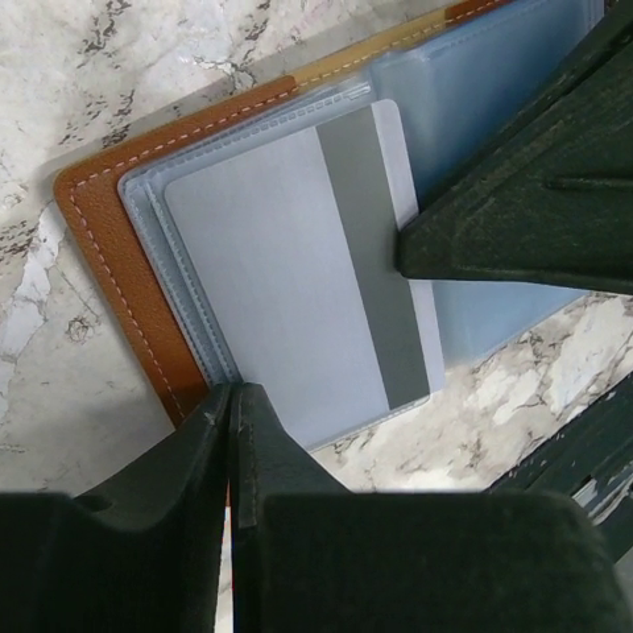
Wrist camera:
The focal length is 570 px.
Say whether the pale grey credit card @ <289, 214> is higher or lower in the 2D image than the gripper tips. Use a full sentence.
In the 2D image, the pale grey credit card @ <289, 214> appears higher than the gripper tips.
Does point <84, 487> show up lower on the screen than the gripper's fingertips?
Yes.
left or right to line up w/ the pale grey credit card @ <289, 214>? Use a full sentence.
In this image, the pale grey credit card @ <289, 214> sits on the gripper's right.
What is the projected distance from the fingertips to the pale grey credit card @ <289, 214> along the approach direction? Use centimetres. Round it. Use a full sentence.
In the gripper's forward direction, the gap from the tips to the pale grey credit card @ <289, 214> measures 2 cm.
